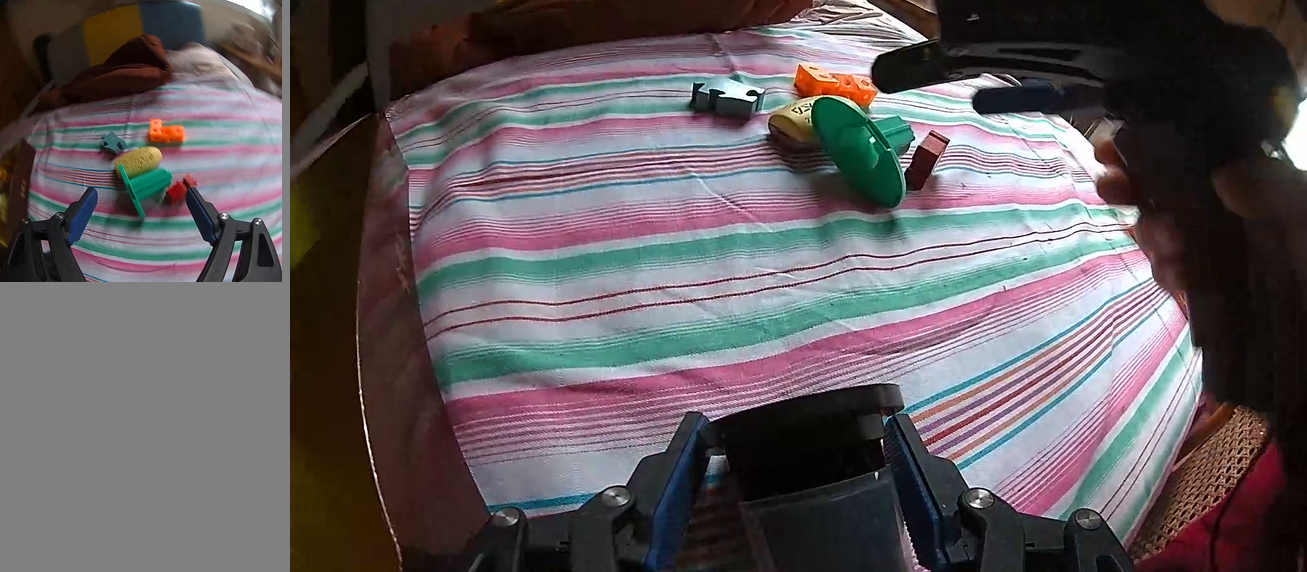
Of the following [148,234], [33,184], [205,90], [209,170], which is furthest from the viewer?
[205,90]

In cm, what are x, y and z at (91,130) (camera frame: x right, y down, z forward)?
(-11.3, -2.4, 28.7)

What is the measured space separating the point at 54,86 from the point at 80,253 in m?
1.16

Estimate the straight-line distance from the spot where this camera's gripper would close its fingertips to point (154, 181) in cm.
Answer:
3.8

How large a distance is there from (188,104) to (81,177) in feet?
0.90

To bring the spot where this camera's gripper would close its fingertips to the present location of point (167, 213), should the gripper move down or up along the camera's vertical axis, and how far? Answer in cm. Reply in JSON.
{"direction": "down", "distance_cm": 5.1}

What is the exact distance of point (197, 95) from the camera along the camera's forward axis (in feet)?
1.00

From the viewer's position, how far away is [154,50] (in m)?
0.32

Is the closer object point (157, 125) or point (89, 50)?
point (157, 125)

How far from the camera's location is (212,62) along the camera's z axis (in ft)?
1.29

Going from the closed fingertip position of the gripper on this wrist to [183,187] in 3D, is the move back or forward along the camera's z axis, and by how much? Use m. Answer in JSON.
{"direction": "forward", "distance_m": 0.025}

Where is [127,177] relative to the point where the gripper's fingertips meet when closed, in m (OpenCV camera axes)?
(-0.019, 0.000, 0.038)

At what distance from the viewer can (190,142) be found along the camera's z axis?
0.23 metres

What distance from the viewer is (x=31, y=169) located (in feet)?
0.80

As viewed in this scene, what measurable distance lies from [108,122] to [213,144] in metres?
0.22

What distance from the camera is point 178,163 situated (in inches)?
8.09

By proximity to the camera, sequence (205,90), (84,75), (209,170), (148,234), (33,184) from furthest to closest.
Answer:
(84,75) > (205,90) > (33,184) > (209,170) > (148,234)

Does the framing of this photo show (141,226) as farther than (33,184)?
No

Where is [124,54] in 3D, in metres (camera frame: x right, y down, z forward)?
(-0.064, -0.338, 0.437)

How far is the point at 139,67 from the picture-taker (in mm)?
319

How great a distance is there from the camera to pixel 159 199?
0.571 ft

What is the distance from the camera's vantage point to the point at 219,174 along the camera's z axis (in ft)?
0.58

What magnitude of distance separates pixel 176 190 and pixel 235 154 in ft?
0.44

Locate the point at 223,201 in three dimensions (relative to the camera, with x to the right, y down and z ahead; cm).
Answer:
(12.1, 8.5, 15.1)

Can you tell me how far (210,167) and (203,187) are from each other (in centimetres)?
3.6

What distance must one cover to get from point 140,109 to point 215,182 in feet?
0.71

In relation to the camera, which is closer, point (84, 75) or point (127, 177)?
point (127, 177)
